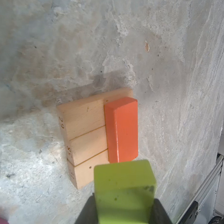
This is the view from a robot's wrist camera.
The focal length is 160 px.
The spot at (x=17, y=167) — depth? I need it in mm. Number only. 126
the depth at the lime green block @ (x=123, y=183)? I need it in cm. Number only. 7.6
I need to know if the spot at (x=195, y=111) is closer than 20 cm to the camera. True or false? false
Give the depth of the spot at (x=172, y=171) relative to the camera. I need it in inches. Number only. 12.4
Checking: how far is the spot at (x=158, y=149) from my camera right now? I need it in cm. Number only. 25.6
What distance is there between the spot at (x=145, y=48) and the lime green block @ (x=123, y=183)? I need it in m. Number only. 0.149
